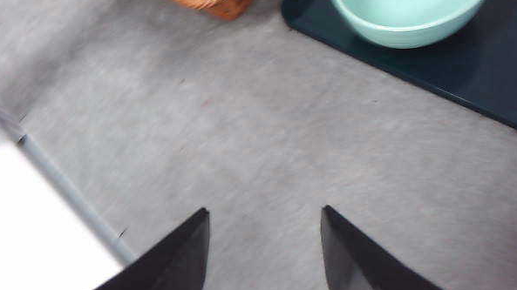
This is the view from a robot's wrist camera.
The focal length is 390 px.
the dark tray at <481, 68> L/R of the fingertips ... Right
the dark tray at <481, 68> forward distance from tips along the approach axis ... 0.198 meters
